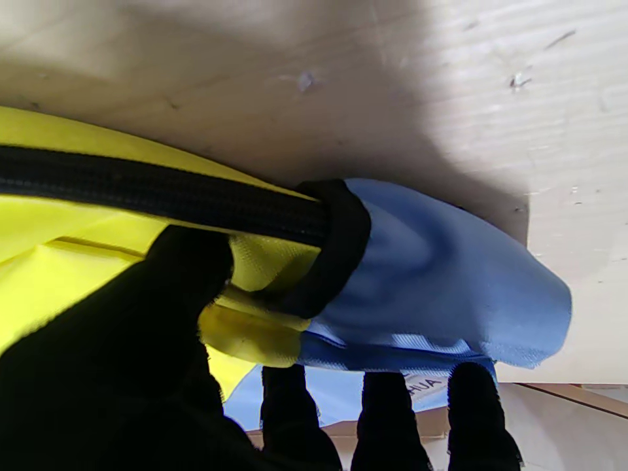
1. Is the blue cloth at pixel [440, 282] nearer than 20 cm to the camera or not?
A. Yes B. No
A
2. What's farther from the viewpoint: the closed black zipper at pixel [125, 186] or the point at [471, 269]?
A. the closed black zipper at pixel [125, 186] B. the point at [471, 269]
B
3. The blue cloth at pixel [440, 282] and the closed black zipper at pixel [125, 186]: distance?
A. 14.4 cm B. 8.4 cm C. 4.9 cm
B
